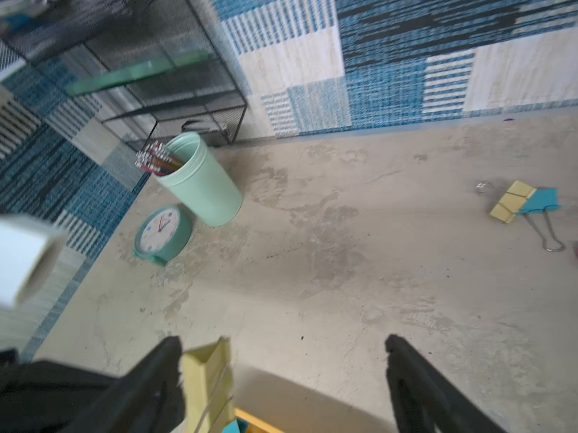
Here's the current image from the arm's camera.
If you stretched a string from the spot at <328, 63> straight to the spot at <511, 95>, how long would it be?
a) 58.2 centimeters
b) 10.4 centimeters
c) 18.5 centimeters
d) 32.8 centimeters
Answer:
d)
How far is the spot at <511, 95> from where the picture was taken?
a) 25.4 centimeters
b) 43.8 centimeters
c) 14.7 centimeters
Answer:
b)
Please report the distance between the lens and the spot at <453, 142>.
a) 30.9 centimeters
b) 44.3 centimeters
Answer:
b)
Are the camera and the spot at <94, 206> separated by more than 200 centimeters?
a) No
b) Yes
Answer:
a)
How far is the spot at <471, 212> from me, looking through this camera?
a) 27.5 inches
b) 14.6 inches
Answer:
b)
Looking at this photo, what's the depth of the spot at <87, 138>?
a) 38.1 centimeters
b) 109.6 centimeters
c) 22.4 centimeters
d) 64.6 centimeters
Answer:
d)
